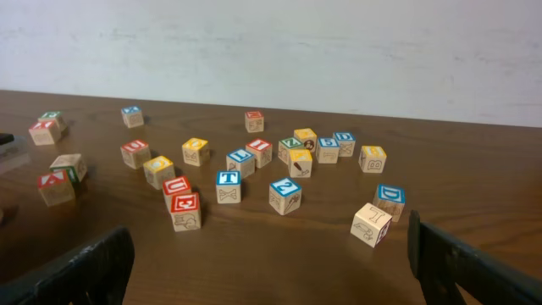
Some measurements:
claw tip to the block at (371, 221) distance: 0.233 meters.
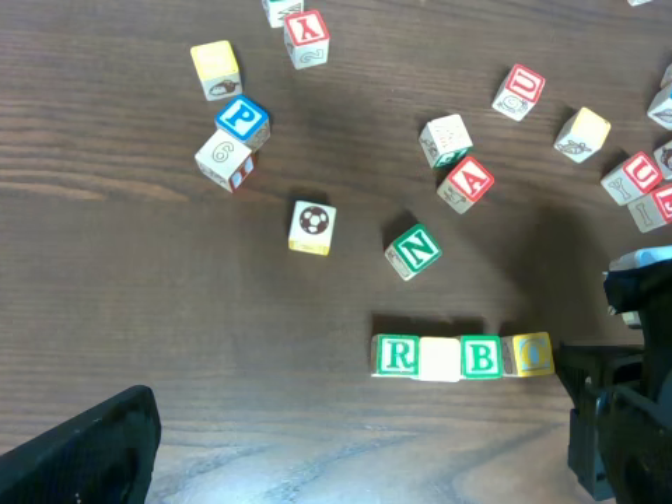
claw tip to the pale block at (312, 221) distance: 0.244 meters.
